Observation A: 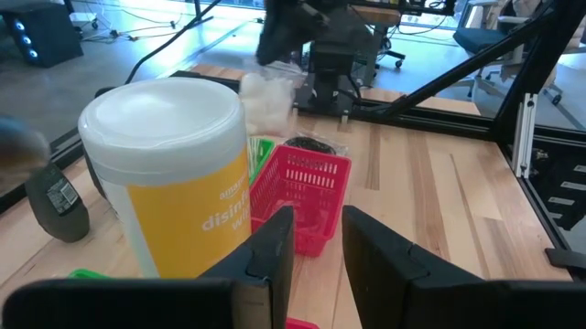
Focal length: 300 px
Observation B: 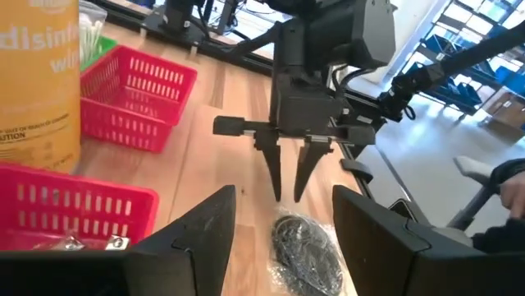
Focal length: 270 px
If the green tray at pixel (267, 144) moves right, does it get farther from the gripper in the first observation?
no

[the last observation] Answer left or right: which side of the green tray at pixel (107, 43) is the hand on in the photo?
right

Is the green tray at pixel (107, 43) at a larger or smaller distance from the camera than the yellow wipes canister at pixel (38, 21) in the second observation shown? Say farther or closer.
farther

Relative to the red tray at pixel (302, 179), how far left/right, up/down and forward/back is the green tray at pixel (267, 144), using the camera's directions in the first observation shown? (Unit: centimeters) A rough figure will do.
left by 5 centimetres, up by 5 centimetres, back by 1 centimetre

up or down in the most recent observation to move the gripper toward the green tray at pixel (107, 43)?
up

